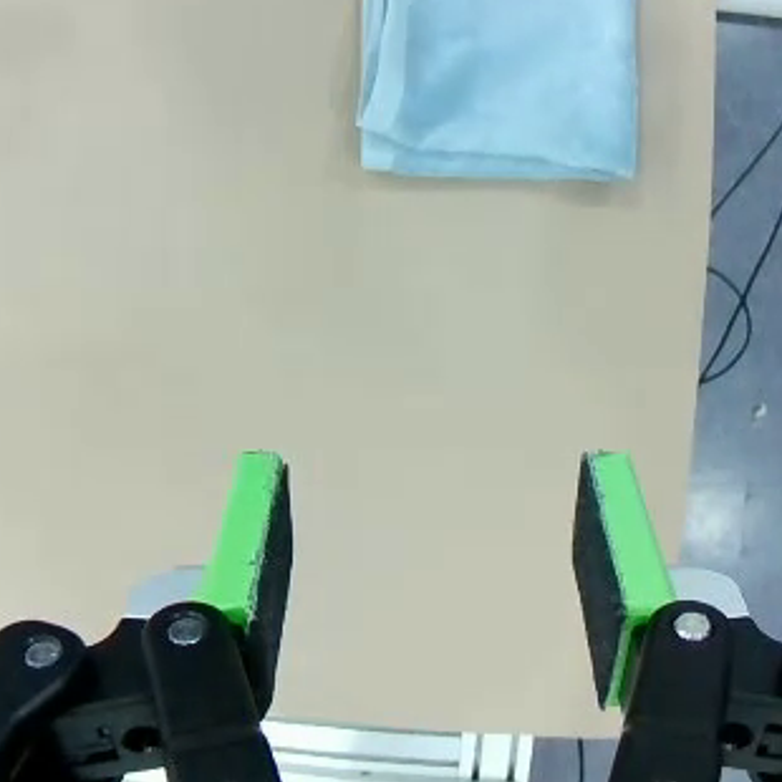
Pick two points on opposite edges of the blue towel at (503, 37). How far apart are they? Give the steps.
Real size ≈ 17.2 cm
Edges: (363, 33), (633, 41)
Size in pixels = √((633 - 363)² + (41 - 33)²) = 270 px
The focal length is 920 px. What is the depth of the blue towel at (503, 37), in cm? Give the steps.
Distance from the camera = focal length · real size / size in pixels = 920 · 17.2 / 270 = 58.6 cm
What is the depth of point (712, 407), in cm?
144.8
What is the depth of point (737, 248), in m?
1.457
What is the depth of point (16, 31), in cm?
59.7
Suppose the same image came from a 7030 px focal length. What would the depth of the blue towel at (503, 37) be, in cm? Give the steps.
Distance from the camera = focal length · real size / size in pixels = 7030 · 17.2 / 270 = 447.8 cm
